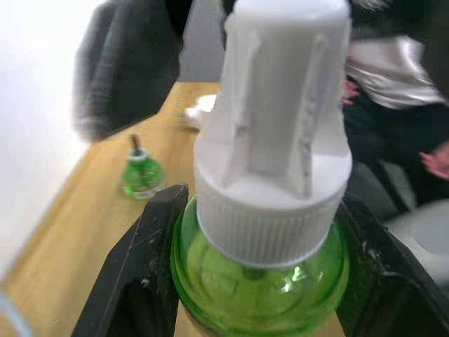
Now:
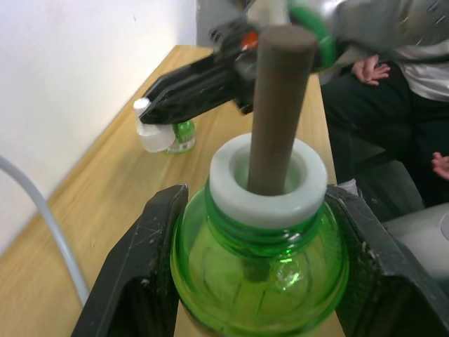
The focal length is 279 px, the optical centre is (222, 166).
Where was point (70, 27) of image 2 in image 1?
[21, 87]
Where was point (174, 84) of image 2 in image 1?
moved
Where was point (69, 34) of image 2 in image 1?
[21, 93]
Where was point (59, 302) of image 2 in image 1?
out of view
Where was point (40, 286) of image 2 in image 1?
out of view
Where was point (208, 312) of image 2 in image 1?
on the gripper
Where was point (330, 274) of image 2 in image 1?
on the gripper
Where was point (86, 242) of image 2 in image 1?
[57, 319]
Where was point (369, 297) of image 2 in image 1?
on the gripper
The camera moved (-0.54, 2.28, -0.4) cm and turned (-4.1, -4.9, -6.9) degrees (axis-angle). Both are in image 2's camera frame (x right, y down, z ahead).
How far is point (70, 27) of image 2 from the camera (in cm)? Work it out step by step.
Same point in image 1: (21, 87)
Lens distortion: small
With the camera's turn undone = (21, 87) rotated by (4.1, 4.9, 6.9) degrees = (62, 48)
Shift in y = 48 - 27 = 21 px
Pixels from centre = 48 - 166 = -118 px
Depth = (focal length * move down - pixels from centre * move ahead) / shift = (279 * 2.28 - (-118) * (-0.4)) / 21 = (636.12 - 47.2) / 21 = 588.92 / 21 = 28.0 cm
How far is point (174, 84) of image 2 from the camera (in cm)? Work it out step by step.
Same point in image 1: it moved, so can't triangulate
Depth by eye ~ 20.0 cm
